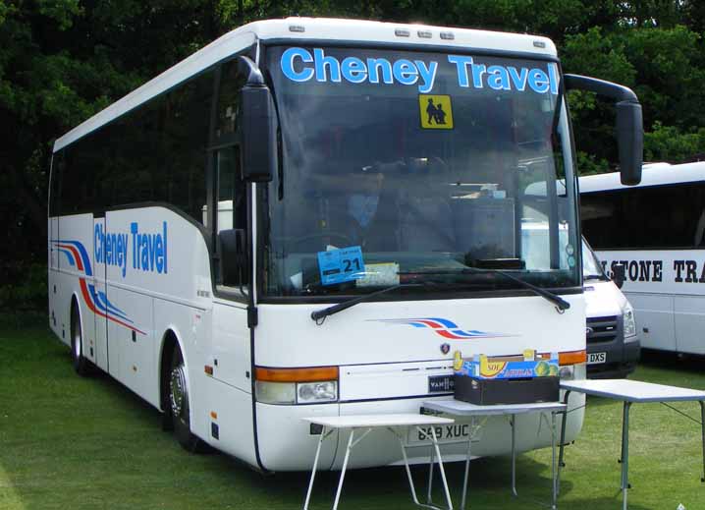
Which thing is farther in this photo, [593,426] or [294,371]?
[593,426]

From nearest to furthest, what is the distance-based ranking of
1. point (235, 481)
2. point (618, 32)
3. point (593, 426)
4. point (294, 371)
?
point (294, 371) → point (235, 481) → point (593, 426) → point (618, 32)

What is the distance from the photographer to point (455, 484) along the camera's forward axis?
8.22 metres

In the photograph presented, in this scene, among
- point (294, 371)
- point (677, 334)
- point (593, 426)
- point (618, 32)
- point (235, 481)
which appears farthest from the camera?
point (618, 32)

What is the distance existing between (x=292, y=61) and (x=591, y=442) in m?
4.76

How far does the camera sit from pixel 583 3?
1101 inches

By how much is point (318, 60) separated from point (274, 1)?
1694 centimetres

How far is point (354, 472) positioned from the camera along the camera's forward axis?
866cm

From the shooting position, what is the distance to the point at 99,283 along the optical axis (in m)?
13.1

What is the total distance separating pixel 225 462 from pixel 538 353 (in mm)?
3002

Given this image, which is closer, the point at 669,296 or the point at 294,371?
the point at 294,371

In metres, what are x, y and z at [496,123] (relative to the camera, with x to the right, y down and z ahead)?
(1.02, -0.94, 7.63)

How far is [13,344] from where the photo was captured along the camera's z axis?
1891 cm

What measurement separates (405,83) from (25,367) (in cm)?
1036

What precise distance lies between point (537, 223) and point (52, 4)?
13.9m

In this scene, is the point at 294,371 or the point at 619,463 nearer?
the point at 294,371

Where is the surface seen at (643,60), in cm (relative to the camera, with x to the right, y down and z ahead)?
(730, -487, 2686)

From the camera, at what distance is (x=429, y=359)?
734 cm

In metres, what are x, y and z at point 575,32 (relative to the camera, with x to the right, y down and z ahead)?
(5.97, -5.93, 28.66)

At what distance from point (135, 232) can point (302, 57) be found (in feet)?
14.3

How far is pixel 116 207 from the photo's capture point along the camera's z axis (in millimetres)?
12148

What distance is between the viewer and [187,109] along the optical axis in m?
9.27

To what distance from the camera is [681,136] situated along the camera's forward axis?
2566cm
